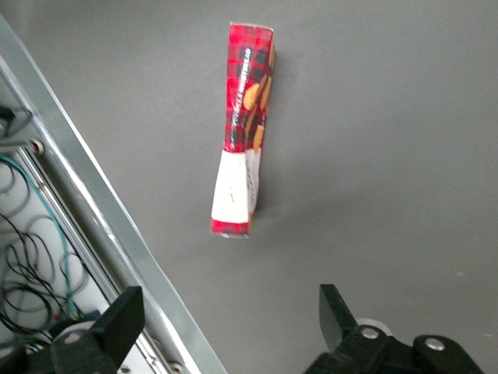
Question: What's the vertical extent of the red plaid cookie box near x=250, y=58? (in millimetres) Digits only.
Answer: 112

